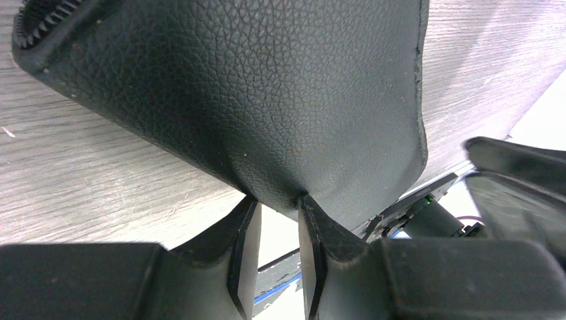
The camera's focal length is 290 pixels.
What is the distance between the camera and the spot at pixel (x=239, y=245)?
That's 76 mm.
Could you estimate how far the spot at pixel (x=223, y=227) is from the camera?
Around 92 mm.
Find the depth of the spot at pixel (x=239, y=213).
About 104 mm from the camera.
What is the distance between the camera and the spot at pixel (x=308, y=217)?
101 mm, roughly.
